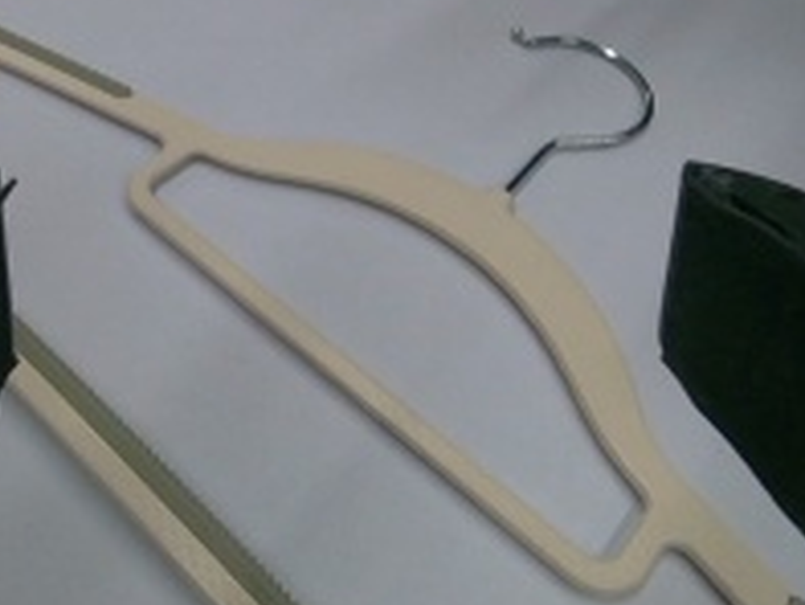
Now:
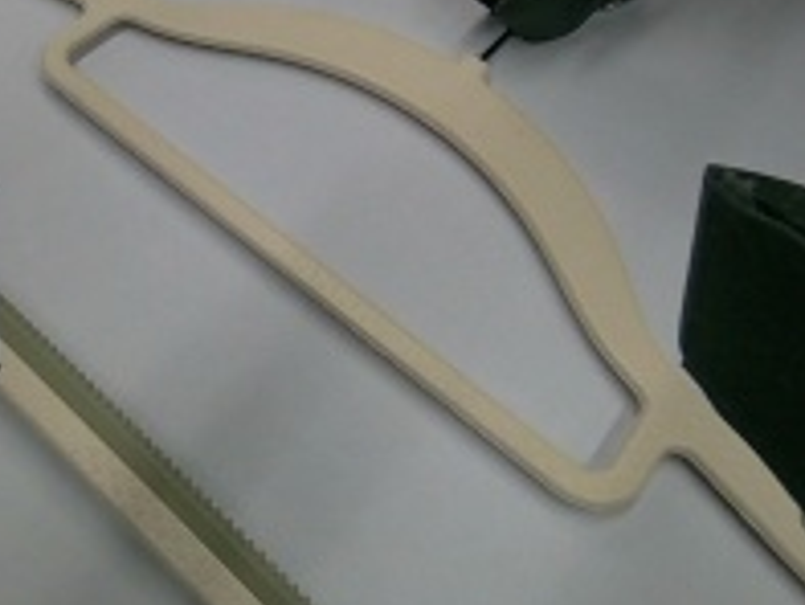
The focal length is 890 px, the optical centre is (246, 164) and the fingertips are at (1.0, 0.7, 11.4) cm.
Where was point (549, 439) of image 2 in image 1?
[564, 532]
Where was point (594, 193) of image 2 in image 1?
[605, 312]
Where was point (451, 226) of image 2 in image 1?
[478, 340]
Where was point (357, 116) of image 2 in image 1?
[397, 241]
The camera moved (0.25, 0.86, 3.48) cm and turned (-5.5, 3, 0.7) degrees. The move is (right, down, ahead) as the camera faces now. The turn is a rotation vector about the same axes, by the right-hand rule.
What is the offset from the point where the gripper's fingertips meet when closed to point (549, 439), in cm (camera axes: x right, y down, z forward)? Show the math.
Same point in image 1: (564, 532)
Lens distortion: small
With the camera's turn undone = (564, 532) rotated by (5.5, -3, -0.7) degrees = (506, 427)
Disparity in x = 506 - 549 = -43 px
Pixels from centre = 506 - 246 = 260 px
Depth = (focal length * move right - pixels from centre * move ahead) / disparity = (890 * 0.25 - 260 * 3.48) / (-43) = (222.5 - 904.8) / (-43) = -682.3 / (-43) = 15.9 cm
Right of the camera = (x - centre x) * depth / focal length = (549 - 246) * 15.9 / 890 = 5.4 cm
Down from the camera = (y - centre y) * depth / focal length = (439 - 164) * 15.9 / 890 = 4.9 cm
From the fingertips = (right, down, depth) - fingertips = (5.4, 4.9, 15.9) - (1.0, 0.7, 11.4) = (4.4, 4.2, 4.5) cm
Between the fingers? no
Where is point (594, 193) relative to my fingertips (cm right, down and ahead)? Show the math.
Same point in image 1: (605, 312)
Lens distortion: small
With the camera's turn undone = (605, 312) rotated by (5.5, -3, -0.7) degrees = (550, 219)
Disparity in x = 550 - 594 = -44 px
Pixels from centre = 550 - 246 = 304 px
Depth = (focal length * move right - pixels from centre * move ahead) / disparity = (890 * 0.25 - 304 * 3.48) / (-44) = (222.5 - 1057.92) / (-44) = -835.42 / (-44) = 19.0 cm
Right of the camera = (x - centre x) * depth / focal length = (594 - 246) * 19.0 / 890 = 7.4 cm
Down from the camera = (y - centre y) * depth / focal length = (193 - 164) * 19.0 / 890 = 0.6 cm
From the fingertips = (right, down, depth) - fingertips = (7.4, 0.6, 19.0) - (1.0, 0.7, 11.4) = (6.4, -0.1, 7.6) cm
Between the fingers? no
